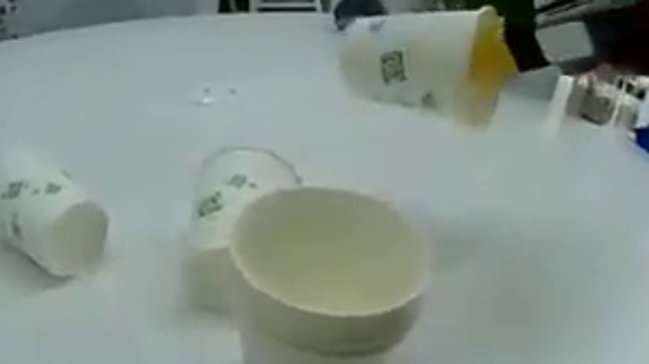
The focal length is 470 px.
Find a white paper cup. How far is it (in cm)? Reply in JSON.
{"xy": [325, 263], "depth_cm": 18.4}
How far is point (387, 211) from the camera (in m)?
0.187
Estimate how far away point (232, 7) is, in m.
2.743
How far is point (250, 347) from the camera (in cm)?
17.4
